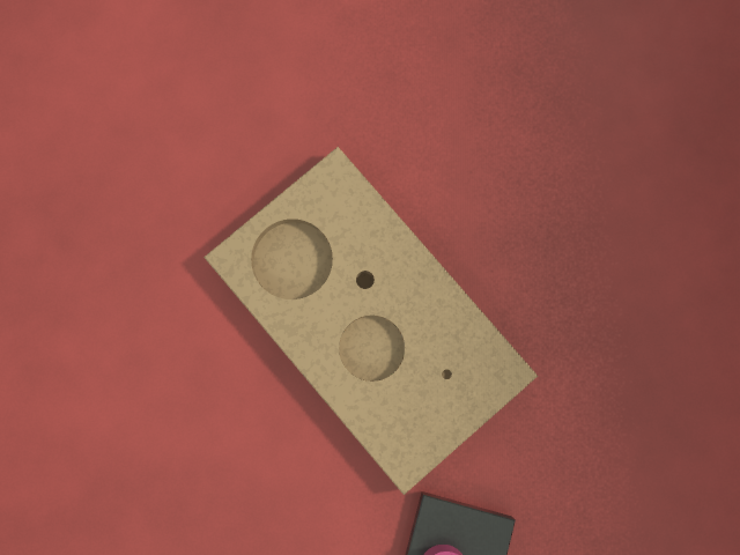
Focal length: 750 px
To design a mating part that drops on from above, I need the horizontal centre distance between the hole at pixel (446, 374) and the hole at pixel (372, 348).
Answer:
3.3cm.
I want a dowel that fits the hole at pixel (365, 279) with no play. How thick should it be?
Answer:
0.8cm.
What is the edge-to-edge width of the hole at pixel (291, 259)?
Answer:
3.4cm.
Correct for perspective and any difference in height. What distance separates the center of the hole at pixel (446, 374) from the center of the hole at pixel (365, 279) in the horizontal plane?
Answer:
5.2cm.
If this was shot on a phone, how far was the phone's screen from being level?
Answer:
7 deg.
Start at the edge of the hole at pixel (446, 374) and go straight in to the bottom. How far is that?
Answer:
0.3cm.
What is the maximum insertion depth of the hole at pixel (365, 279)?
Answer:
1.0cm.
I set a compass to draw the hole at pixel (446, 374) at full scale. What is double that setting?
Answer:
0.4cm.
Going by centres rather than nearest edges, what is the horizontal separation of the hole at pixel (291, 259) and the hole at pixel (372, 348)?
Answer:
5.0cm.
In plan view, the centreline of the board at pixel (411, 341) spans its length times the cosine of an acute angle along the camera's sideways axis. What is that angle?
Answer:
49 deg.
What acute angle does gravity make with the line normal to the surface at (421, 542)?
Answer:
0 deg.
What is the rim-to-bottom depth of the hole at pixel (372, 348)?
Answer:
0.6cm.
